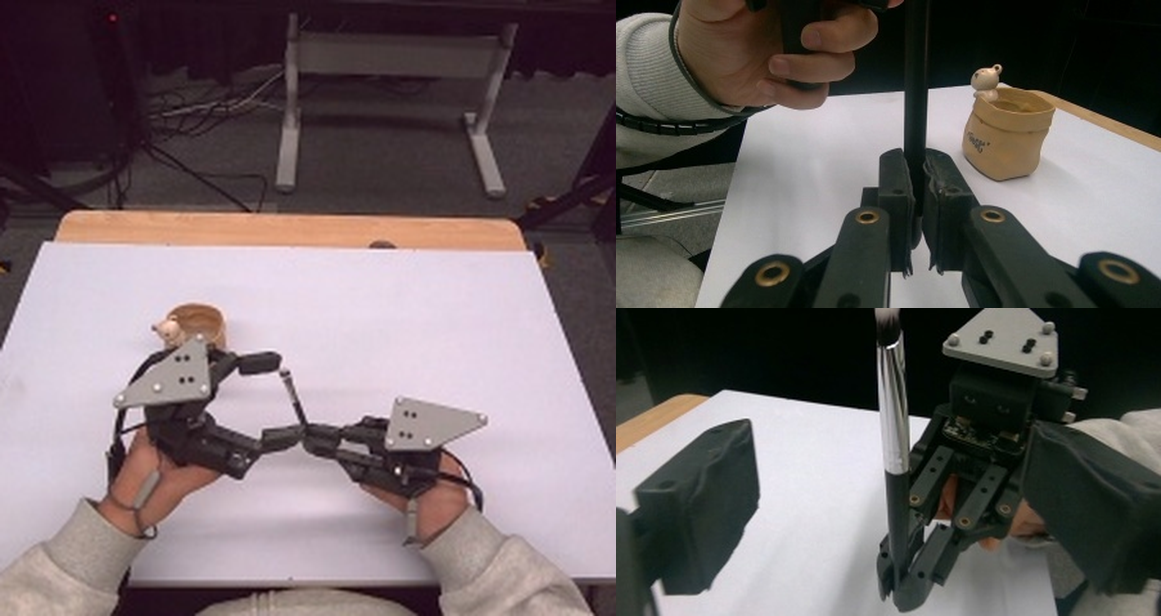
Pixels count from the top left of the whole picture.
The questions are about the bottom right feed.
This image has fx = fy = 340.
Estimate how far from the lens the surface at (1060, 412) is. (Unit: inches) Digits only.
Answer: 8.5
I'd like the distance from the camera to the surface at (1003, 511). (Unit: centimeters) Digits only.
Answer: 18.0
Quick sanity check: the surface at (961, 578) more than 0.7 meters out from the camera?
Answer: no
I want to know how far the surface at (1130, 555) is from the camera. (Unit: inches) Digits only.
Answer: 2.8
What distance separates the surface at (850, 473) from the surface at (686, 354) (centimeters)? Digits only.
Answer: 117.0
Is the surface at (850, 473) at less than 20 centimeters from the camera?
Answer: no
